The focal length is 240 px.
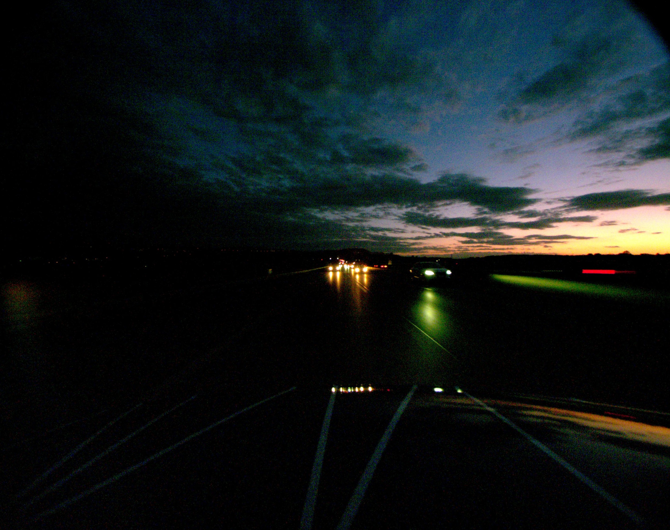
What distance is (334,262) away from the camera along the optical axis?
60.5 m

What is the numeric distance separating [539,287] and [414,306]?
7.00 m

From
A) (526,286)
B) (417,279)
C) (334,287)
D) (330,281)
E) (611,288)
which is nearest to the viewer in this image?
(611,288)

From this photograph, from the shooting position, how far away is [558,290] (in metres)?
10.1

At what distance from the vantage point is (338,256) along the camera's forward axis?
63257 mm

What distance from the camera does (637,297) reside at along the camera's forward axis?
748cm

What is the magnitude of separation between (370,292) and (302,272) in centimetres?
2874

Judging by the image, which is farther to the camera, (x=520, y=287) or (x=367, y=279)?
(x=367, y=279)

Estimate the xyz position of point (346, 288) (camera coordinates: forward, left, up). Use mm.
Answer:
(16724, -727, -1455)

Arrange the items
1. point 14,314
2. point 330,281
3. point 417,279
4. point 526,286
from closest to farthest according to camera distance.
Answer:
point 14,314 → point 526,286 → point 417,279 → point 330,281

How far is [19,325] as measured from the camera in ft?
14.9

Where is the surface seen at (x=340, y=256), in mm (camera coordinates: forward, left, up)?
(65678, -1064, 3180)

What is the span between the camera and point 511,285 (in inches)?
506

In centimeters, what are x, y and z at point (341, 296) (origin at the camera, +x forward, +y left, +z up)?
(1225, -26, -152)

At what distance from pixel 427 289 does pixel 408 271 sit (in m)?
6.30

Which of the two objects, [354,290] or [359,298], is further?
[354,290]

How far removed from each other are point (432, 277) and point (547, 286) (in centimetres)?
858

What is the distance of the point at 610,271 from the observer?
19.6 meters

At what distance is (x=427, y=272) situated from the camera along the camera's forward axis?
19197 millimetres

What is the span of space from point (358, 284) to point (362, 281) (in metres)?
2.84

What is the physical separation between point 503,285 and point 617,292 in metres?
5.41

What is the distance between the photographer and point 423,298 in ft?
35.5

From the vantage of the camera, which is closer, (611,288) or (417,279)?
(611,288)
